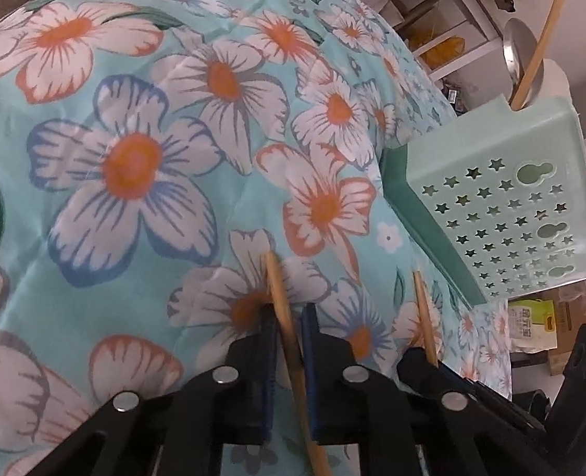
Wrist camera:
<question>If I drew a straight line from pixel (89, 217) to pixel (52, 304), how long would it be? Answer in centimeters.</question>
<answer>about 2.6cm</answer>
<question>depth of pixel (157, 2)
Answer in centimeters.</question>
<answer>about 11.3cm</answer>
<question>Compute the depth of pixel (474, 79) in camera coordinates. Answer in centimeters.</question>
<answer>about 177.2cm</answer>
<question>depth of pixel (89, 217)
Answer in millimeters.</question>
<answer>about 75mm</answer>
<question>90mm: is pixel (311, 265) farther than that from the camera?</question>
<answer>yes</answer>
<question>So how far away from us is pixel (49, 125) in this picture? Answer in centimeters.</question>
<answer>about 6.9cm</answer>
